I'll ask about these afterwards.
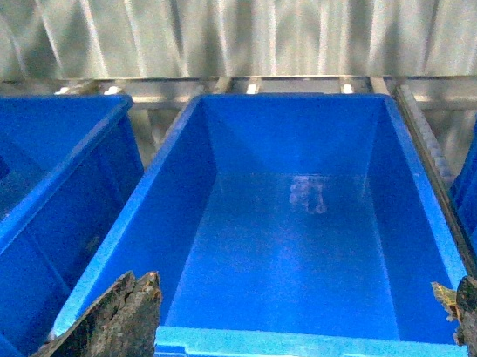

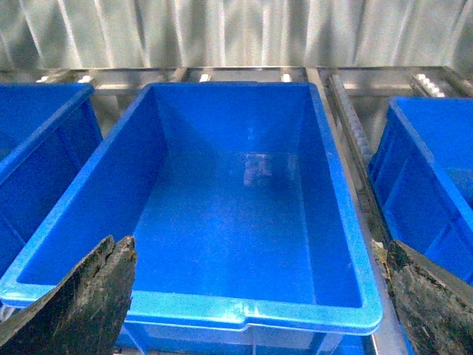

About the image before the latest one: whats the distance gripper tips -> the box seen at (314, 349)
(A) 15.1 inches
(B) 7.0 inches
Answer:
B
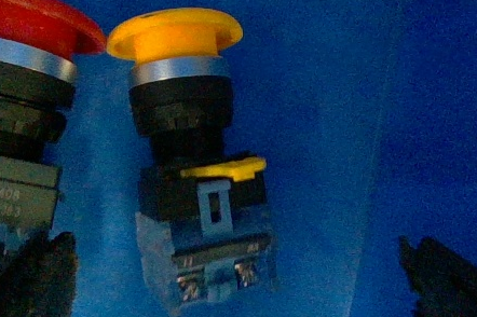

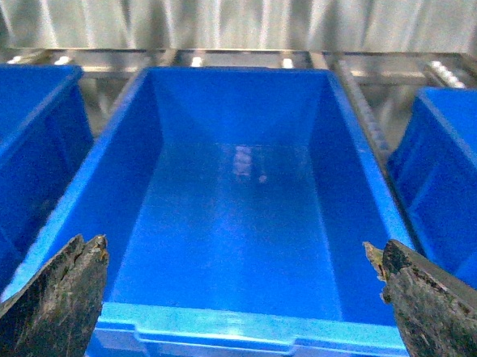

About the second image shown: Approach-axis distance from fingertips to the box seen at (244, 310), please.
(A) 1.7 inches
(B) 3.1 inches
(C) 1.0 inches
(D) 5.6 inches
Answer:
B
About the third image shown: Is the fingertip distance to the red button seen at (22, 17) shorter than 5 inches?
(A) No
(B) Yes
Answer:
B
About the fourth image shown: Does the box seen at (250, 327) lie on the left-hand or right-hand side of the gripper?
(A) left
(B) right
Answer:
B
